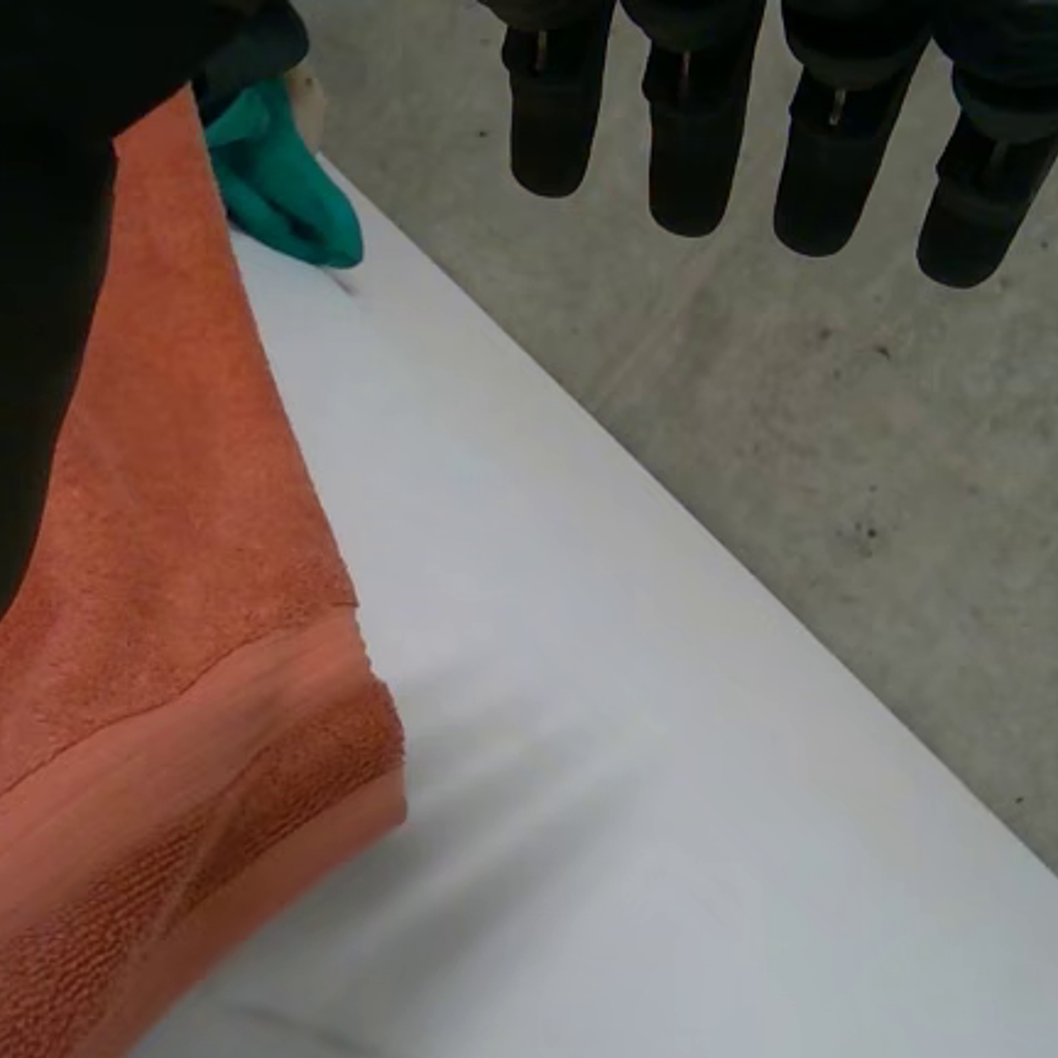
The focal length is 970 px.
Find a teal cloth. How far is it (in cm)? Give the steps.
Pixel: (282, 197)
Edge pixels: (230, 103), (320, 264)
Size in the image = sqrt((320 - 230)^2 + (264 - 103)^2) = 184 px
True size ≈ 10.4 cm
Depth = focal length * true size / size in the image = 970 * 10.4 / 184 = 54.8 cm
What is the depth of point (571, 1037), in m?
0.29
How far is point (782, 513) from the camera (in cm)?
67.0
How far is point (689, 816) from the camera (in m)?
0.41
